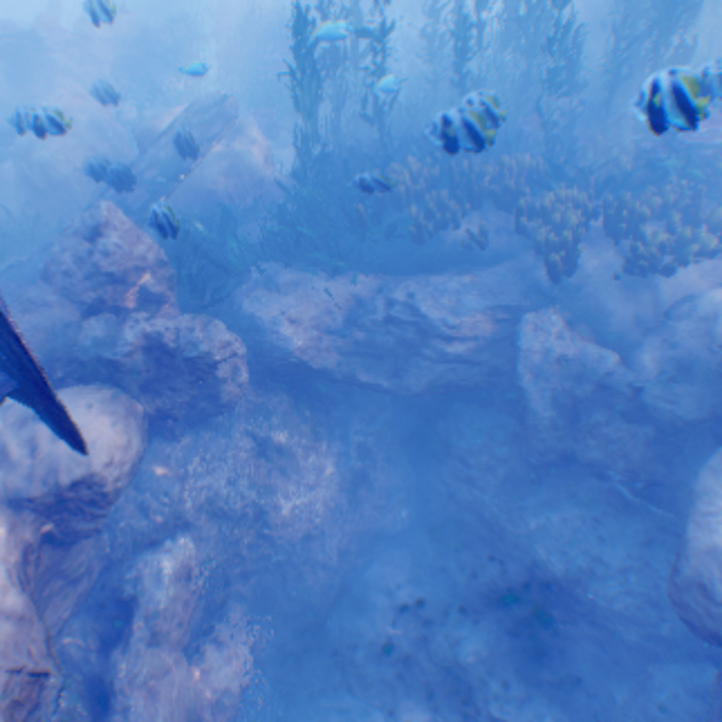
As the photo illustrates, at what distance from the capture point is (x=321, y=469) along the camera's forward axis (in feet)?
40.9

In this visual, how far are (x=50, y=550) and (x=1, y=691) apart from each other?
2.39m

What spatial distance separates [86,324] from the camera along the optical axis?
10033mm

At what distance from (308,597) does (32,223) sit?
10.2 metres

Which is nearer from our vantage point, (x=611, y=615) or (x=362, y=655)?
(x=611, y=615)

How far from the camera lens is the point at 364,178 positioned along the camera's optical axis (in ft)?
35.0

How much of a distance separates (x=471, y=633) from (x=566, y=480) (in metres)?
3.31

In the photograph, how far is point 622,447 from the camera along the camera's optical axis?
11382 mm

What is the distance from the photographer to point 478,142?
27.5 ft

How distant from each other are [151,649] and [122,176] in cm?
769

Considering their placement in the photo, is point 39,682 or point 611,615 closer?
point 39,682

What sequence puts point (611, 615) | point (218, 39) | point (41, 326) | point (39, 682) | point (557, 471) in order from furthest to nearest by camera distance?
point (218, 39)
point (557, 471)
point (611, 615)
point (41, 326)
point (39, 682)

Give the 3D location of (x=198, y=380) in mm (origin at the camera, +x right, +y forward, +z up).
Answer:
(-2506, 10606, -276)

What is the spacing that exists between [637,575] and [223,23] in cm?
2275

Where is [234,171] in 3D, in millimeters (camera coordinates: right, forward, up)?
(-2877, 15527, 4219)

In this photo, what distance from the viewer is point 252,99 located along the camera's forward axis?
874 inches

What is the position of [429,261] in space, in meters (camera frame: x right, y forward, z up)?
(1.12, 13.08, 1.80)

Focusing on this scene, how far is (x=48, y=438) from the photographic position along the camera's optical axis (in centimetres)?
819

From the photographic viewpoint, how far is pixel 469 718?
12.8 meters

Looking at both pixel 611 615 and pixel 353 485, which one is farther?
pixel 353 485

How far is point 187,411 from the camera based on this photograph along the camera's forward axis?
36.4 ft

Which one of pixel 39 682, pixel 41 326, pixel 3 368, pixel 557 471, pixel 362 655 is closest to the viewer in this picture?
pixel 39 682

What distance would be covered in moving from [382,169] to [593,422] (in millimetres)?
6749
